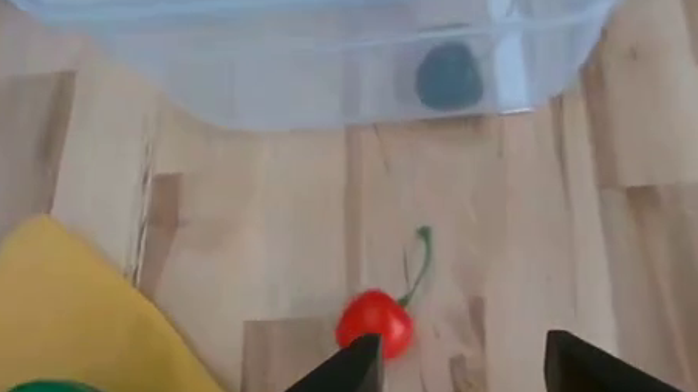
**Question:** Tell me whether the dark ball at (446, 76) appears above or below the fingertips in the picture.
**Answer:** The dark ball at (446, 76) appears above the fingertips in the picture.

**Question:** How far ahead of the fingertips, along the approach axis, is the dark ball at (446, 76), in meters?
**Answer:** The along-axis distance from the fingertips to the dark ball at (446, 76) works out to 0.083 meters.

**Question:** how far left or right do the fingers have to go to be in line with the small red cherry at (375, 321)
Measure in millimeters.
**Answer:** The off-center distance of the small red cherry at (375, 321) from the gripper centerline is 25 millimeters to the left.

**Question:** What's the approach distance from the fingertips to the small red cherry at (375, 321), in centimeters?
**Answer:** Looking down the gripper's axis, the fingertips are behind the small red cherry at (375, 321) by 4.8 centimeters.

